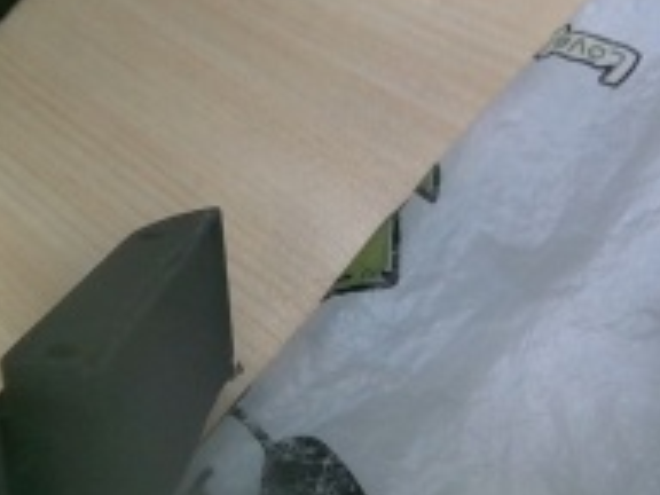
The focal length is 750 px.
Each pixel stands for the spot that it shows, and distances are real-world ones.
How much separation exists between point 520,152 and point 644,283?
3.3cm

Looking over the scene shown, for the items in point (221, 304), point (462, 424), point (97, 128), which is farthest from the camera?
point (97, 128)

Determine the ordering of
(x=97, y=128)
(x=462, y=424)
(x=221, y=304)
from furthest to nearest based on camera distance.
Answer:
(x=97, y=128) > (x=462, y=424) > (x=221, y=304)

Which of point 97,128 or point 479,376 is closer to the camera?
point 479,376

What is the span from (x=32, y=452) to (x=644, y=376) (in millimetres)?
91

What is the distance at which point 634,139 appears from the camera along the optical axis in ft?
0.445

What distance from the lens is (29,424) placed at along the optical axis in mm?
68

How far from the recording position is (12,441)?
0.224ft

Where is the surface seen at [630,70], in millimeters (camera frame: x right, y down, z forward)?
(61, -36, 142)

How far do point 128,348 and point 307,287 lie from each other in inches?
2.39

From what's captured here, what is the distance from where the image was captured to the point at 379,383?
0.398 ft

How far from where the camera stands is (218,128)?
0.146 metres

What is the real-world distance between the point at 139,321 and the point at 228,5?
0.339 ft

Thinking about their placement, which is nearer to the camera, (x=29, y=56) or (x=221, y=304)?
(x=221, y=304)

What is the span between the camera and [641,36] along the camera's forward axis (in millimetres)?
146

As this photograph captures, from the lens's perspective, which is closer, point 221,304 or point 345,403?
point 221,304

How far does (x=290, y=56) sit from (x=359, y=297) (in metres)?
0.054

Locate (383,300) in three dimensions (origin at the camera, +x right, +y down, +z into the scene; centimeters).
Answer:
(0.9, 0.9, 12.7)

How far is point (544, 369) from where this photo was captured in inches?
4.71

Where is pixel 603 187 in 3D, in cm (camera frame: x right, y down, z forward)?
(5.1, -1.1, 13.2)

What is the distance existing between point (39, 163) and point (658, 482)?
122mm

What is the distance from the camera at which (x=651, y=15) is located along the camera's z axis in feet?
0.483

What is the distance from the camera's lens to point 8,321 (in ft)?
0.437
